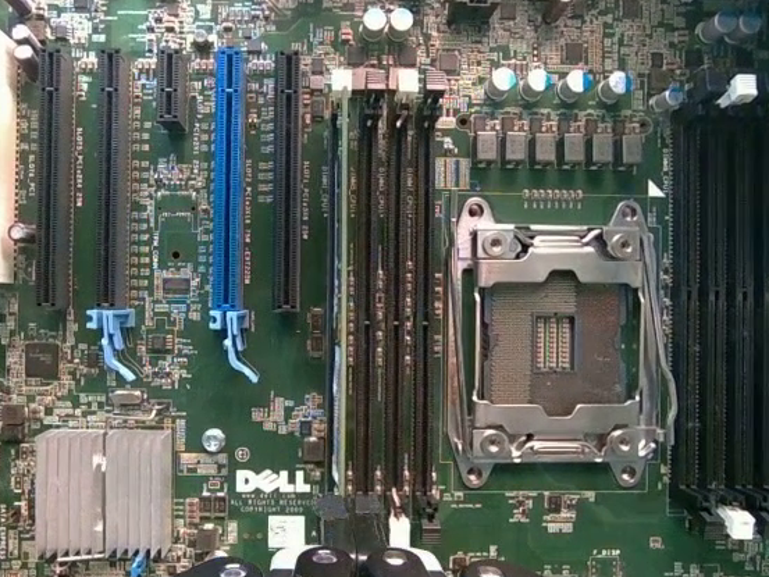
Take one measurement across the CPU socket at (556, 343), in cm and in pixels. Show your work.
True size ≈ 8.4 cm
Opposite edges: (556, 227), (556, 462)
Size in pixels = 462 - 227 = 235 px
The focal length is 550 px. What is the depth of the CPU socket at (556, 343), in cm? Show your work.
Distance from the camera = focal length × true size / size in pixels = 550 × 8.4 / 235 = 19.7 cm
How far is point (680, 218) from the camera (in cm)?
19.8
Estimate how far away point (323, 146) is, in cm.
19.9
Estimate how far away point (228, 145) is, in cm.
19.1
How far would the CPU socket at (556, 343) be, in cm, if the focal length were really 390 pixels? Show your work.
Distance from the camera = focal length × true size / size in pixels = 390 × 8.4 / 235 = 13.9 cm
